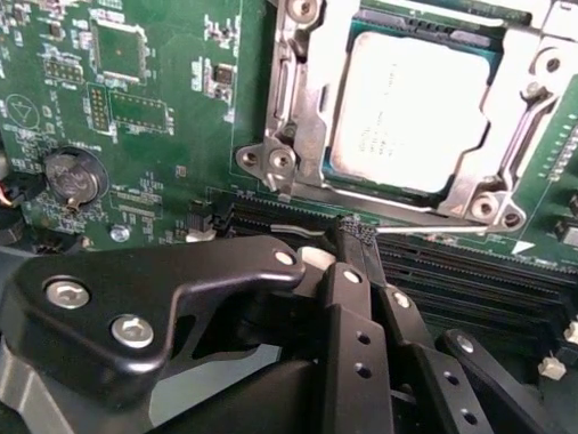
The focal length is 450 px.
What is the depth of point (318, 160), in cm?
14.7
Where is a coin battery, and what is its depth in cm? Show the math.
Location: (71, 175)
Edges: (62, 149), (89, 203)
Size in the image = sqrt((89 - 62)^2 + (203 - 149)^2) = 60 px
True size ≈ 2.2 cm
Depth = focal length * true size / size in the image = 450 * 2.2 / 60 = 16.5 cm
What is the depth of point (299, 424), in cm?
7.3
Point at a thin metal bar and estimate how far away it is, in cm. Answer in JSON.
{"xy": [439, 230], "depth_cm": 16.1}
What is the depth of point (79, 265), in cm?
7.7
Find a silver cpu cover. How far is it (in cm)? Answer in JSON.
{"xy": [292, 109], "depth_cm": 14.0}
